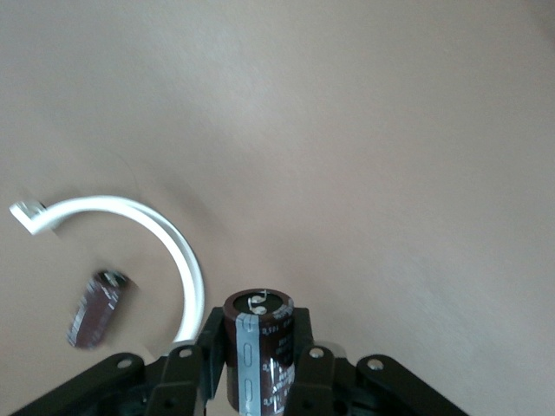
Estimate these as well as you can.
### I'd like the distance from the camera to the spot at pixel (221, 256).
About 28.5 cm.

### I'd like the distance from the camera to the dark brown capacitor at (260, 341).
About 12.8 cm.

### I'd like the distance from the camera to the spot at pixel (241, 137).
About 27.3 cm.

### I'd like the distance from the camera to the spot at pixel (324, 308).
About 28.5 cm.

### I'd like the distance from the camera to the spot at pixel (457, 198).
About 26.7 cm.

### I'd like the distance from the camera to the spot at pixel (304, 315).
About 15.3 cm.

